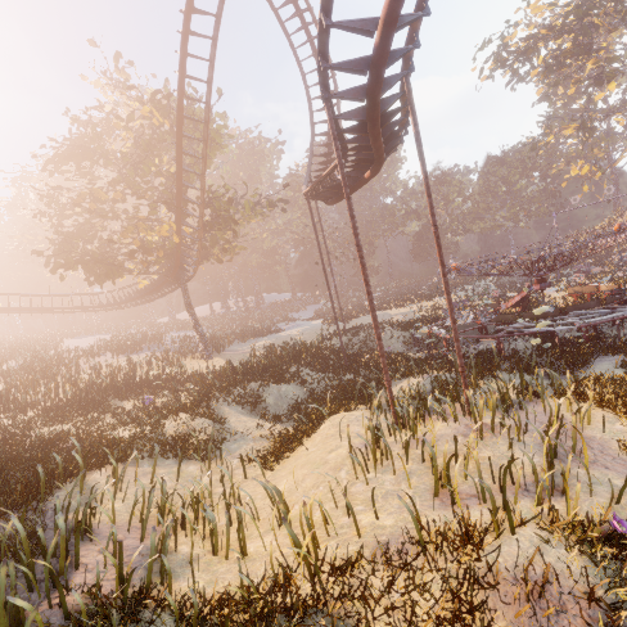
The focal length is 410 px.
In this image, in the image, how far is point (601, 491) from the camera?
24.3ft

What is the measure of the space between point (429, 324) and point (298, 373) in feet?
36.4

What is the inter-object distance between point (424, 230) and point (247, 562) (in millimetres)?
64173

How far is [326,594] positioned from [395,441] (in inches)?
213

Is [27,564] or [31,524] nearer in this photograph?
[27,564]

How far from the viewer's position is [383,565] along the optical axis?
5.95 metres

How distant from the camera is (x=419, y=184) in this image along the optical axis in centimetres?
8001

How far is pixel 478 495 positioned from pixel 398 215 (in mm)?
78502

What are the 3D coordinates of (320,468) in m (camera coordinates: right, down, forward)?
(0.16, 3.89, 9.99)

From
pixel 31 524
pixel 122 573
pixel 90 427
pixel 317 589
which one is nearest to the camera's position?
pixel 317 589

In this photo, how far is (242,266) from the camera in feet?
260

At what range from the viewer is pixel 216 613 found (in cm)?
557

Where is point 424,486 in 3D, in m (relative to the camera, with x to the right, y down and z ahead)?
(2.27, 3.59, 8.32)

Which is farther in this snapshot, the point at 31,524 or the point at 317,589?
the point at 31,524

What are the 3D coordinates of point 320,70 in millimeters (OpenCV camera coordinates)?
(127, -5741, 10362)

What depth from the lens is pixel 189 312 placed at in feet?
103

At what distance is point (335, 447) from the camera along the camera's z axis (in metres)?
11.0

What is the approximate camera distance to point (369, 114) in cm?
1097

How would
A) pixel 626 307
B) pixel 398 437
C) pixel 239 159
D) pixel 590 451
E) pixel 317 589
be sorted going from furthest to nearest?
1. pixel 239 159
2. pixel 626 307
3. pixel 398 437
4. pixel 590 451
5. pixel 317 589

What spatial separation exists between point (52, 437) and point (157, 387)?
25.0 ft

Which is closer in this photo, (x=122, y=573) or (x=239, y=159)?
(x=122, y=573)

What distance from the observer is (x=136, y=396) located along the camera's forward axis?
826 inches

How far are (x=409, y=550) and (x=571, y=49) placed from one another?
48.9m
